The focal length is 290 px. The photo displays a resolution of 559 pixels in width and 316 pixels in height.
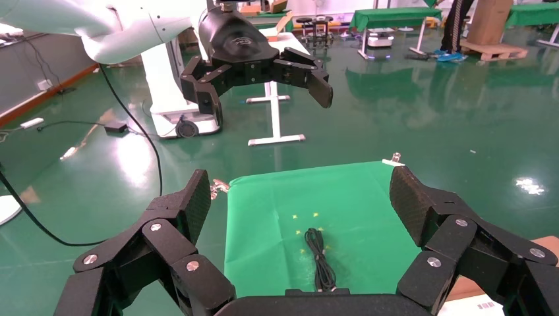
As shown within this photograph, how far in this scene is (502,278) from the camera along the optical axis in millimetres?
91

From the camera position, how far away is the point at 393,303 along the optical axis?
68 mm

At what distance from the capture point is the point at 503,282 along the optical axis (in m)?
0.093

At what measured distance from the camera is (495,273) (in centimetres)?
9.2
